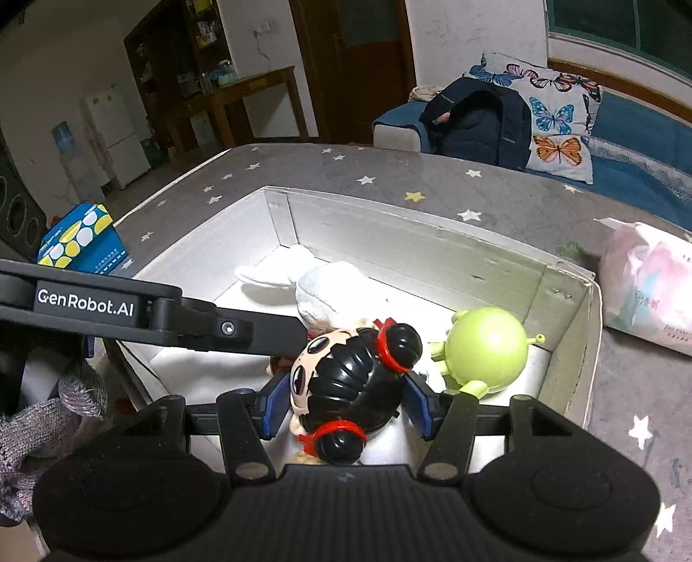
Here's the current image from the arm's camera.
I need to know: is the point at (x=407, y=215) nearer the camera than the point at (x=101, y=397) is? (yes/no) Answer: No.
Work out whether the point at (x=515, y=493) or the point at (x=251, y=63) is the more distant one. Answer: The point at (x=251, y=63).
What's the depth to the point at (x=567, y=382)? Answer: 12.9cm.
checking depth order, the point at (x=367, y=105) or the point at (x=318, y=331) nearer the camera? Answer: The point at (x=318, y=331).
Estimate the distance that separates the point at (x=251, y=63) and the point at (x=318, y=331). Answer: 287.6cm.
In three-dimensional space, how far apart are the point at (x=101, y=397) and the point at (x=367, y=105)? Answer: 250.2cm.
